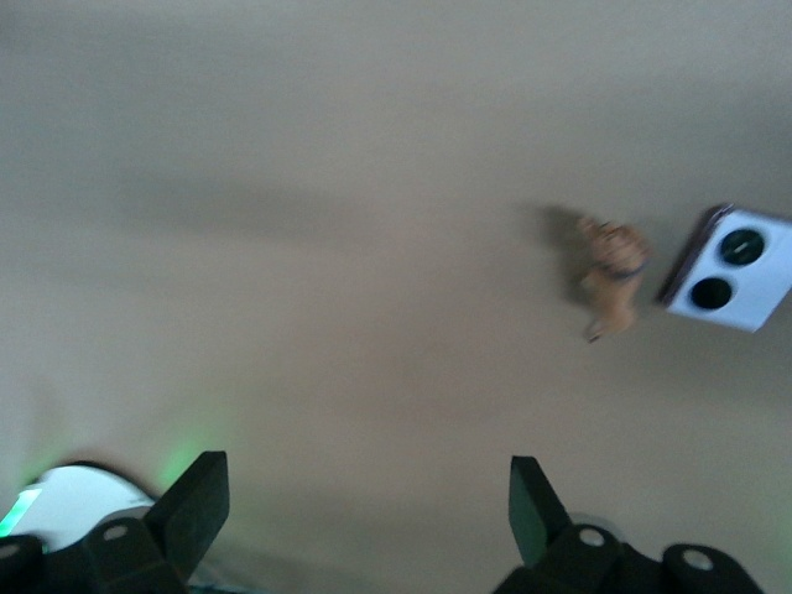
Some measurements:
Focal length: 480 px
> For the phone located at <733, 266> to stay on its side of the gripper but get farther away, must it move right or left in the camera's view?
right
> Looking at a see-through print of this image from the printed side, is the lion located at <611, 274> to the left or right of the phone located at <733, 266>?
left
